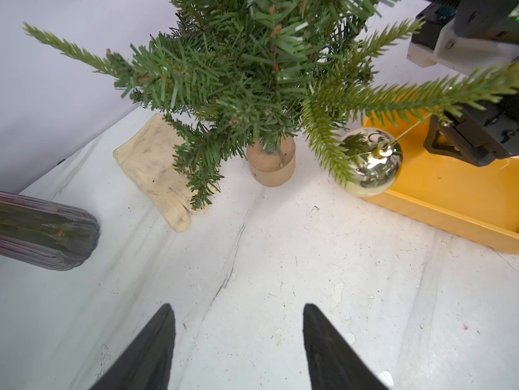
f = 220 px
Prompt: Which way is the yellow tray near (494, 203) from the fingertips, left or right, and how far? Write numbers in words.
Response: thirty-four centimetres to the right

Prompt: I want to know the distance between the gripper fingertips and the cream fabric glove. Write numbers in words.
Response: forty-three centimetres

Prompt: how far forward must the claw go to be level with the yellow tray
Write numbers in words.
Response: nineteen centimetres

